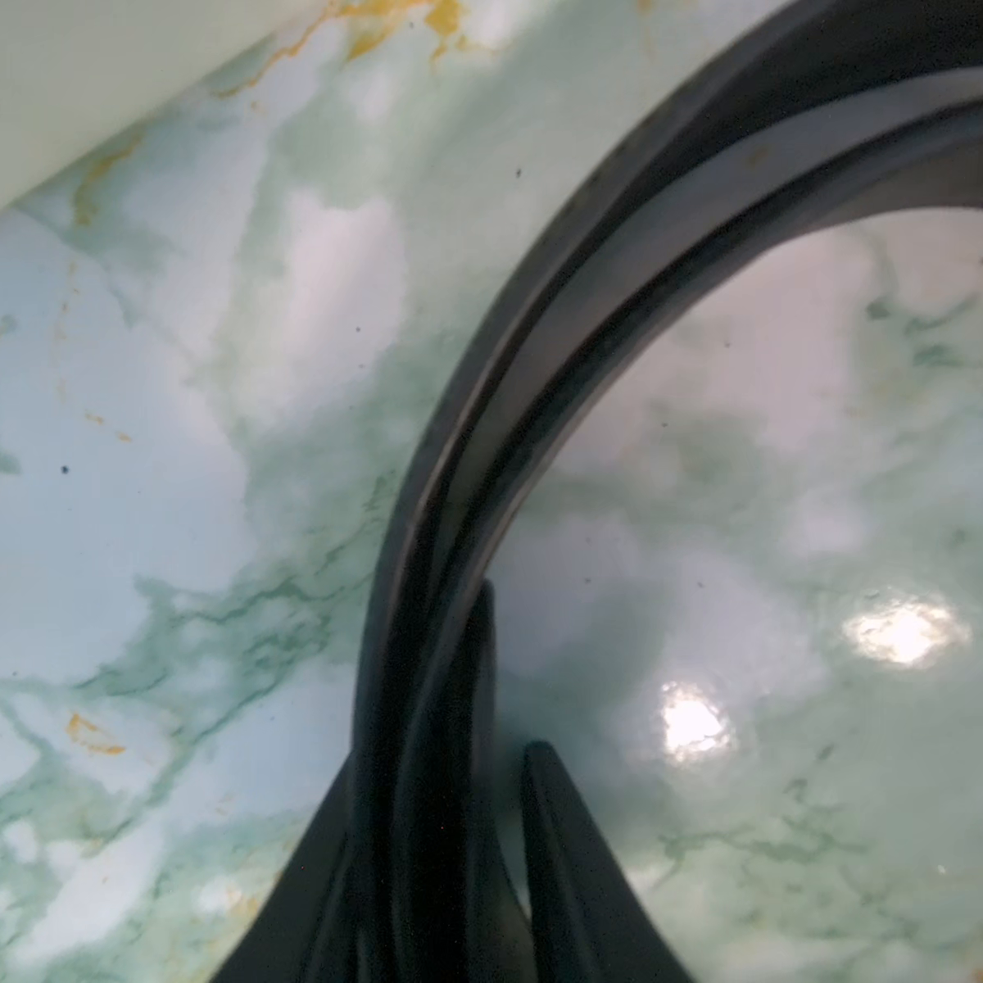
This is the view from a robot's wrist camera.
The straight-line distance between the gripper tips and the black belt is 0.8 inches.
